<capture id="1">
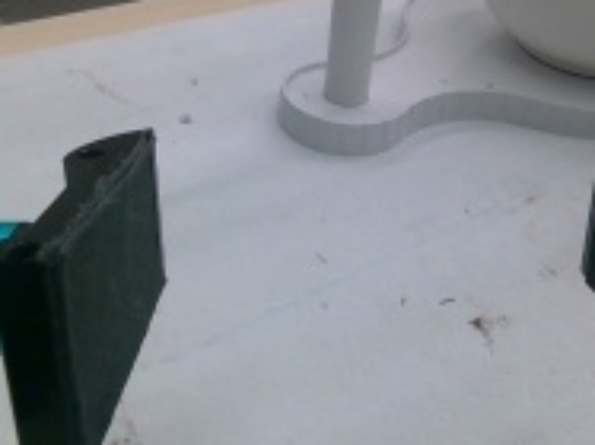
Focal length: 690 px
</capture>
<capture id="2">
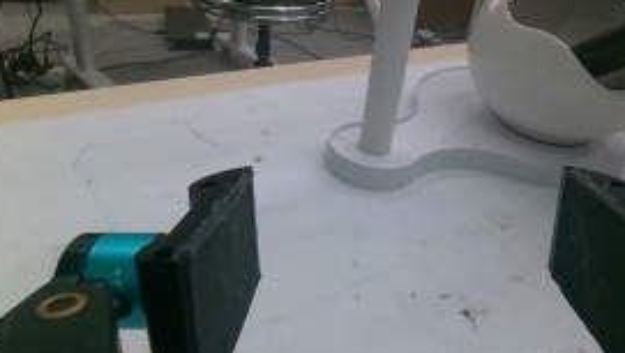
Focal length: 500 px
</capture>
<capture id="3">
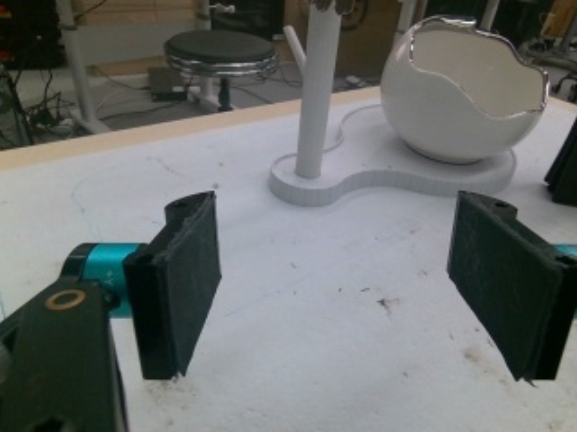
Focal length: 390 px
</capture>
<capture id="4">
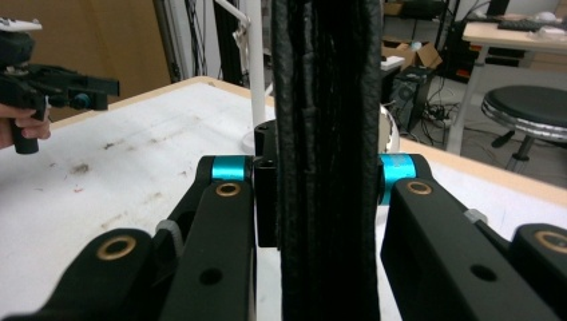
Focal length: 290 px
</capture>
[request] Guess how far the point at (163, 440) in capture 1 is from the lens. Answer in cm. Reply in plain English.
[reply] Close to 18.3cm.
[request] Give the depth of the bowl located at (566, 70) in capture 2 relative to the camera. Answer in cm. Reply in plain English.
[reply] Close to 28.1cm.
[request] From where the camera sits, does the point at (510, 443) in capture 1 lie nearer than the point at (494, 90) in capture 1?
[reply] yes
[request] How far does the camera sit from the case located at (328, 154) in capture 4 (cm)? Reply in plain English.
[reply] The camera is 7.1cm from the case located at (328, 154) in capture 4.
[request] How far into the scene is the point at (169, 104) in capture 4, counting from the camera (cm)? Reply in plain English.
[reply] Approximately 61.9cm.
